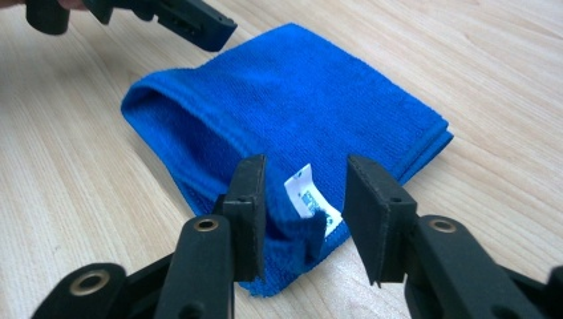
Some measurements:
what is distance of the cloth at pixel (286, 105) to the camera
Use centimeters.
19 cm
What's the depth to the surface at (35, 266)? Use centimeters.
15 cm
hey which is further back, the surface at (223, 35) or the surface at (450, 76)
the surface at (450, 76)
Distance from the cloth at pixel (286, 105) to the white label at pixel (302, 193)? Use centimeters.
6 cm
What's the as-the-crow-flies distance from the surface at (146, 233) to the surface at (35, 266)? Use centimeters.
6 cm
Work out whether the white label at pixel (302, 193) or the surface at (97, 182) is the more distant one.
the surface at (97, 182)
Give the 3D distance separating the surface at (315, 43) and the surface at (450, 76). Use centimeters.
11 cm
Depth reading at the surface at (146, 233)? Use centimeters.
16 cm
